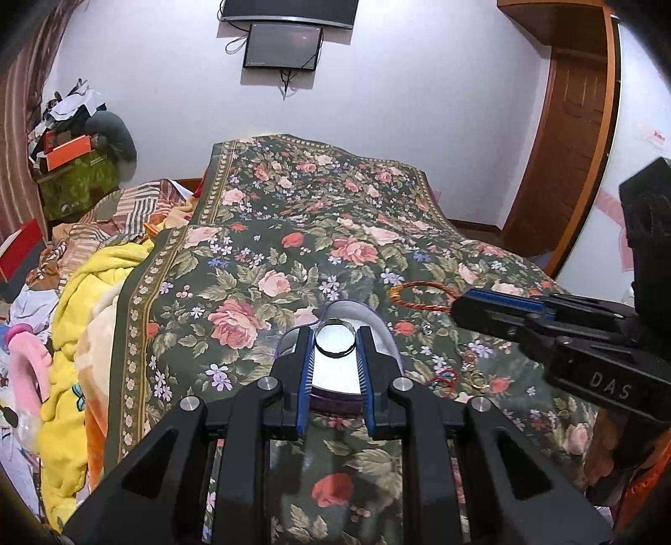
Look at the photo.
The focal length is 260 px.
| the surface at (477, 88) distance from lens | 1.28 m |
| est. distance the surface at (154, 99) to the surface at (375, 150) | 1.44 m |
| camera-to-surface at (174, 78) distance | 0.93 m |
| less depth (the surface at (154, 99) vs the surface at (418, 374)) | The surface at (418, 374) |
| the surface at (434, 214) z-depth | 0.79 m |
